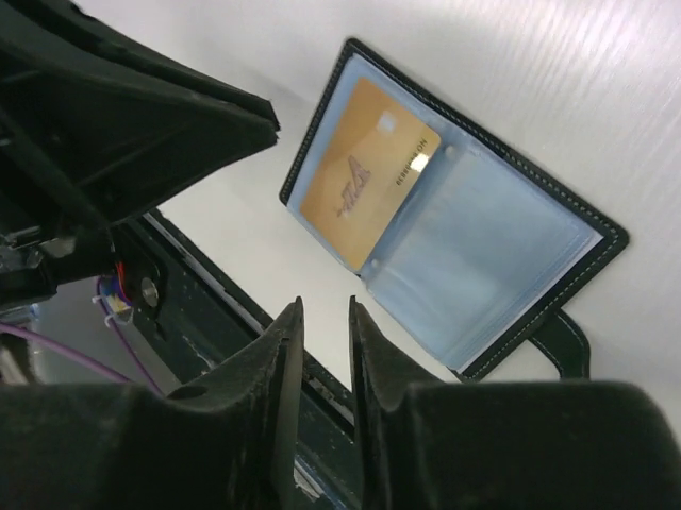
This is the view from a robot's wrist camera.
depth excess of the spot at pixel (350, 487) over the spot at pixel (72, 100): 15.1 cm
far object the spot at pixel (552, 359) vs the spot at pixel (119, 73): The spot at pixel (552, 359)
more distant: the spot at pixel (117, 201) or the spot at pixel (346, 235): The spot at pixel (346, 235)
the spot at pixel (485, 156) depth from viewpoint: 17.8 cm
